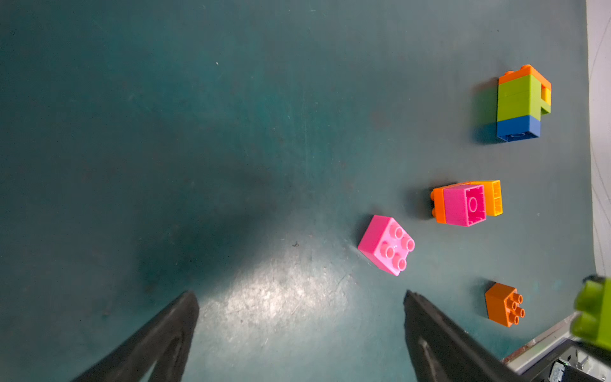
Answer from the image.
Query: Compute the lateral displacement of the loose magenta brick seen at column 386, row 244 from the center of the fingertips.
A. left 2.5 inches B. right 2.5 inches
Result: B
Query: The loose orange brick seen at column 504, row 304 is on the left or the right of the end effector?
A. right B. left
Result: A
Query: How much further along its pointing direction must the tool tip go to reach the level of the loose orange brick seen at column 504, row 304?
A. 6.6 inches B. 3.6 inches
Result: B
Query: How far does the hand have to reach forward to get level with the loose magenta brick seen at column 386, row 244?
A. 2.4 inches B. 1.6 inches
Result: A
